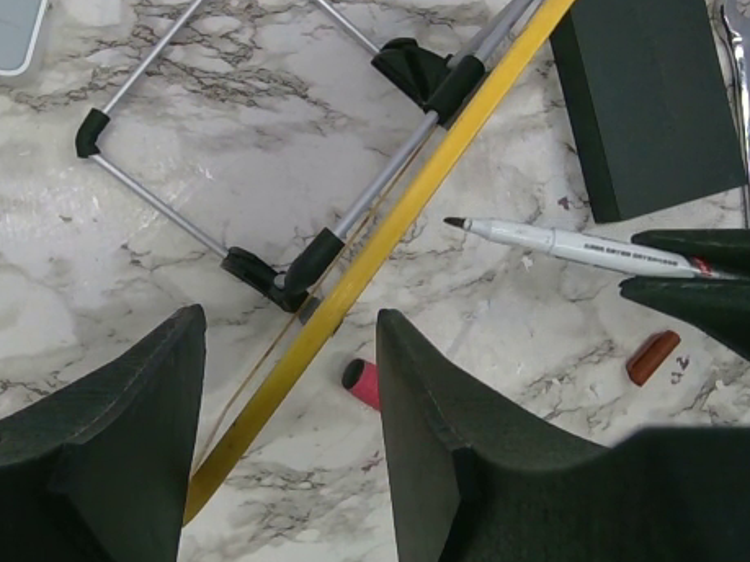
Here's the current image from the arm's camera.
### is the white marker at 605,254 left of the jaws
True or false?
False.

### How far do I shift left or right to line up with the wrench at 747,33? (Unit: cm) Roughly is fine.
30 centimeters to the right, more or less.

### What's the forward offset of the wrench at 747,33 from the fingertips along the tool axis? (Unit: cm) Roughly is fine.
Looks like 30 centimeters.

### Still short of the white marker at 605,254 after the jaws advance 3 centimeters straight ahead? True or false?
True.

